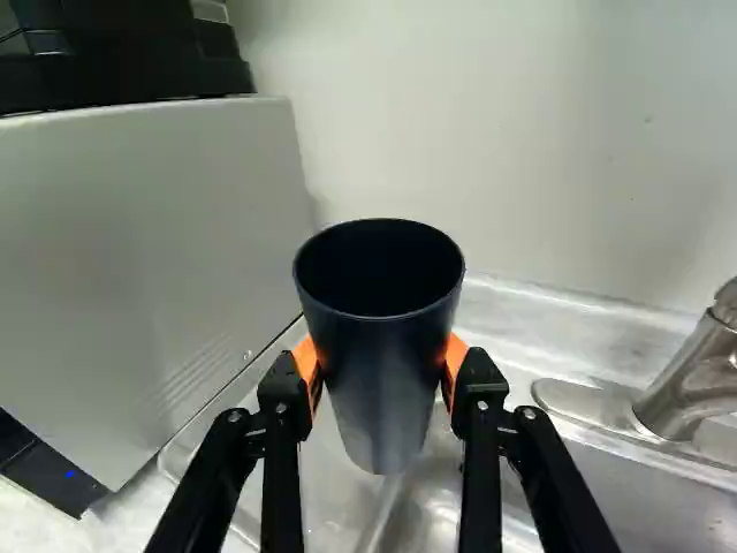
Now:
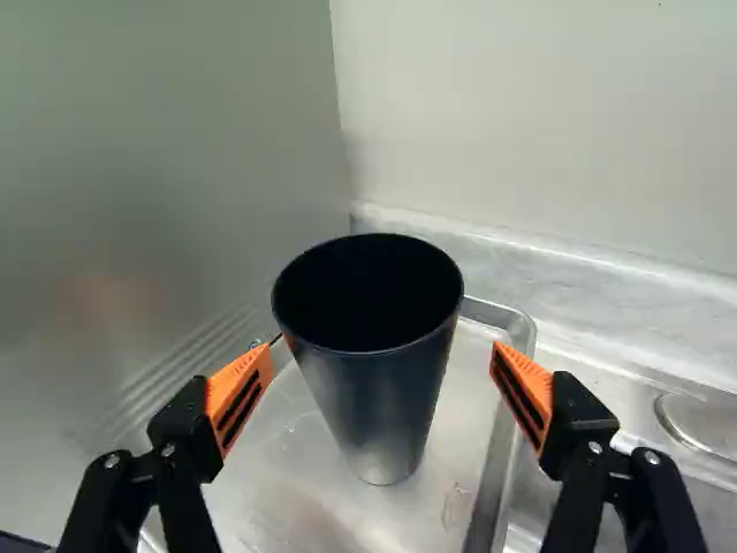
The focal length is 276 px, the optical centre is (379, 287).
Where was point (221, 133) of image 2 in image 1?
[227, 217]
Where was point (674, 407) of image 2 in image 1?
[545, 387]
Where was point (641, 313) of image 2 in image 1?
[526, 321]
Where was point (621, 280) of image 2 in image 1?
[508, 298]
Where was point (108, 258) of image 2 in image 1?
[161, 299]
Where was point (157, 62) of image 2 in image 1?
[191, 187]
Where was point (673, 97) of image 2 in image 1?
[518, 180]
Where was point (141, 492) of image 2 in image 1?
on the gripper
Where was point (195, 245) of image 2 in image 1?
[209, 288]
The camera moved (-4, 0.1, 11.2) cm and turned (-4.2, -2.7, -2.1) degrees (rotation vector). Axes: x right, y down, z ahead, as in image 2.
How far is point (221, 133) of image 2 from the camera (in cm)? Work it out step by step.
In image 1: (227, 217)
Lens distortion: small
Corrected for the turn = (227, 217) rotated by (4.2, 2.7, 2.1) degrees = (243, 192)
Shift in y = 192 - 133 = 59 px
Pixels from centre = 192 - 287 = -95 px
Depth = (focal length × move down - pixels from centre × move ahead) / shift = (276 × 0.1 - (-95) × 11.2) / 59 = (27.6 - (-1064)) / 59 = 1091.6 / 59 = 18.5 cm
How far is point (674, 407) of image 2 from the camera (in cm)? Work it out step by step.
In image 1: (545, 387)
Lens distortion: too large to triangulate
Depth ≈ 24.4 cm
